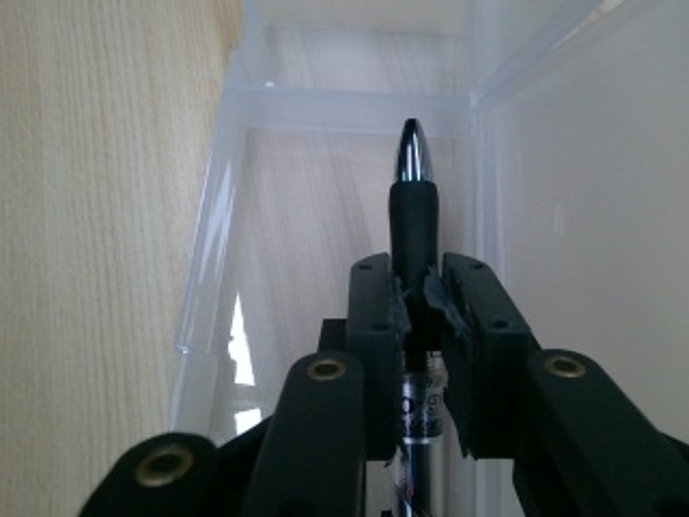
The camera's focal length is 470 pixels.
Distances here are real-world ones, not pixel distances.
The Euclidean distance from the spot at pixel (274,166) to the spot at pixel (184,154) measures 2.9 centimetres.
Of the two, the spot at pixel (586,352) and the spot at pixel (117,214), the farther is the spot at pixel (117,214).
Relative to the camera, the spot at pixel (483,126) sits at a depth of 14.8 centimetres.
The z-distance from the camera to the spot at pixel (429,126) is 14.9 centimetres.
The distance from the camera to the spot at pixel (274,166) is 14.8 centimetres.
